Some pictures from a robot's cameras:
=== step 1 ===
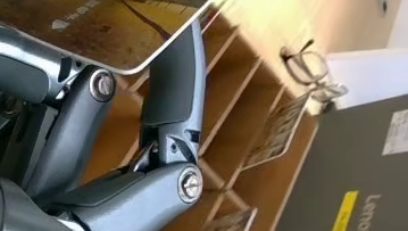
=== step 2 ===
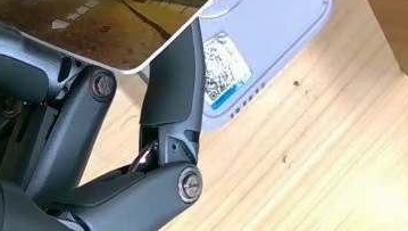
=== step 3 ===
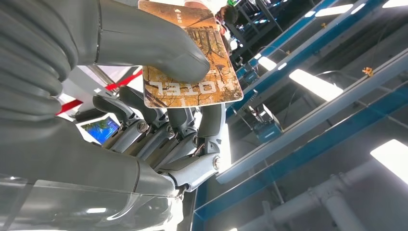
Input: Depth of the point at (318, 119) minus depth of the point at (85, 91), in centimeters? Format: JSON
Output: {"answer_cm": 84.6}
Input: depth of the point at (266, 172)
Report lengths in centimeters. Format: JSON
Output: {"answer_cm": 240.8}
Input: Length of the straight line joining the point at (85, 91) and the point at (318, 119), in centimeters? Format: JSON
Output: {"answer_cm": 213.8}
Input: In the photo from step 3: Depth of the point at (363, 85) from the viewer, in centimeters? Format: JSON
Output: {"answer_cm": 195.3}
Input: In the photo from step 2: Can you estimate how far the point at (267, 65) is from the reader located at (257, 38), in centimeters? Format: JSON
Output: {"answer_cm": 1.3}
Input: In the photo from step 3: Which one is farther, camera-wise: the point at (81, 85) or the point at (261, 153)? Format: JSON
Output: {"answer": "point at (261, 153)"}
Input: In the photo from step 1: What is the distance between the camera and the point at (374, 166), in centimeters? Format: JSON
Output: {"answer_cm": 48.8}
